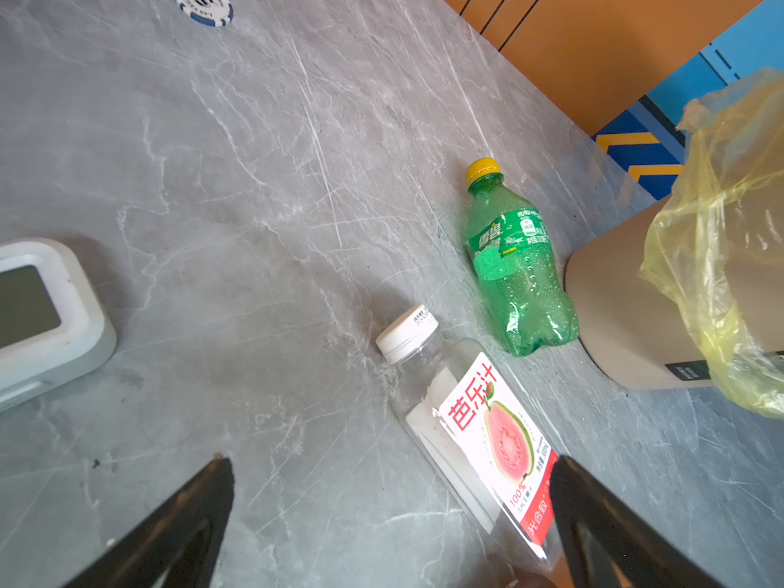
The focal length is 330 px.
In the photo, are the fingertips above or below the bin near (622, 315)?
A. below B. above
A
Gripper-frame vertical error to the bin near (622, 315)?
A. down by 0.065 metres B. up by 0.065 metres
A
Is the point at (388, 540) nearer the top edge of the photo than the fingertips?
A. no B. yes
A
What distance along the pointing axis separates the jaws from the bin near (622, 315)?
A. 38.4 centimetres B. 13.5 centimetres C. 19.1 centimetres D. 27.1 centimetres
C
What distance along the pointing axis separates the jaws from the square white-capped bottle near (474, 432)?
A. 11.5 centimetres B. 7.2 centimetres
B
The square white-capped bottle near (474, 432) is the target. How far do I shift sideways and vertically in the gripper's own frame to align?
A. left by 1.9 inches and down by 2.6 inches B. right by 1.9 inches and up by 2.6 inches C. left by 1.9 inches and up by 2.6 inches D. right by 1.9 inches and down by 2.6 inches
D
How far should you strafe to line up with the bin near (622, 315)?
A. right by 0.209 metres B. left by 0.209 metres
A
